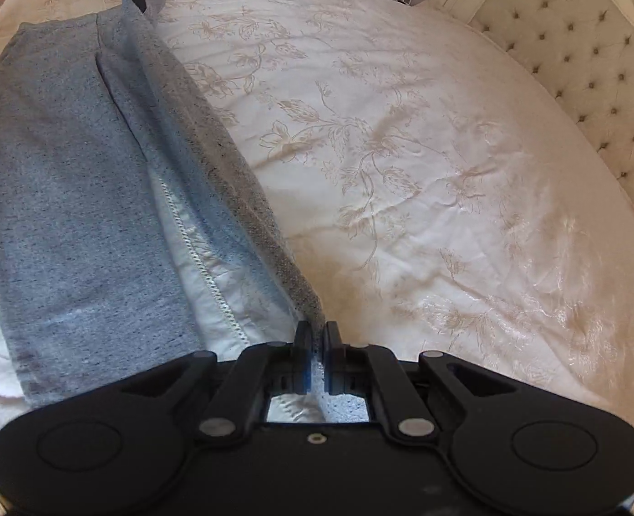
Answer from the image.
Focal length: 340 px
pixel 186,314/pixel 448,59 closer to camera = pixel 186,314
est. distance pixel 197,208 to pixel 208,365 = 252 millimeters
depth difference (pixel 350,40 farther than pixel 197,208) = 402 millimeters
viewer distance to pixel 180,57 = 433 millimeters
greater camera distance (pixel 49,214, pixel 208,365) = pixel 49,214
